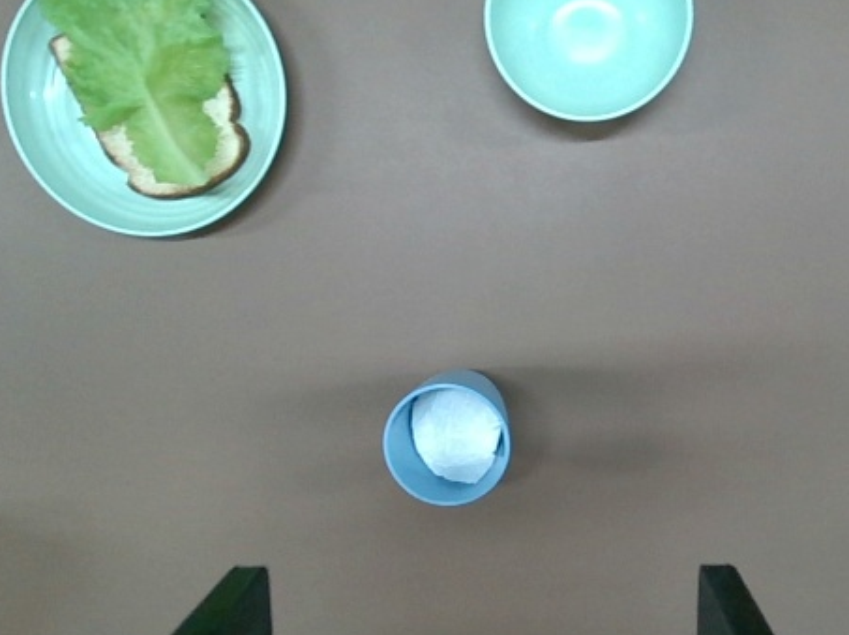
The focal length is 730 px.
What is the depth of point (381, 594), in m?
0.576
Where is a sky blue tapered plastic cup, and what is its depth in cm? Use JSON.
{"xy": [417, 478], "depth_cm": 47.9}
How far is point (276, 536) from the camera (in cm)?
57.0
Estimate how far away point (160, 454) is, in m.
0.562
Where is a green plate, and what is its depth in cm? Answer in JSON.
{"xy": [62, 154], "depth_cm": 52.2}
